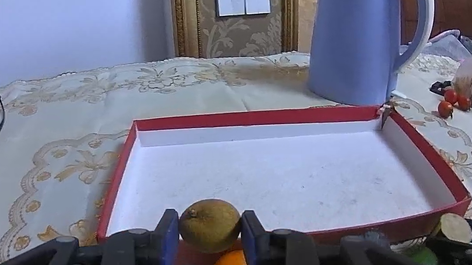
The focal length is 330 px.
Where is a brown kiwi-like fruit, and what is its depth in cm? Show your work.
Pixel: (211, 220)
Edge pixels: (206, 253), (211, 198)
Apparent size = sqrt((211 - 206)^2 + (253 - 198)^2) = 55 px
True size: about 2.5 cm
Distance from the camera = focal length * true size / apparent size = 330 * 2.5 / 55 = 15.0 cm
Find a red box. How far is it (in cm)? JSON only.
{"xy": [457, 200], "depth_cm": 23.6}
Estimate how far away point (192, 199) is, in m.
0.296
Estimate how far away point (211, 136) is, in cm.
37.5
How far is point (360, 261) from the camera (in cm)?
7.8
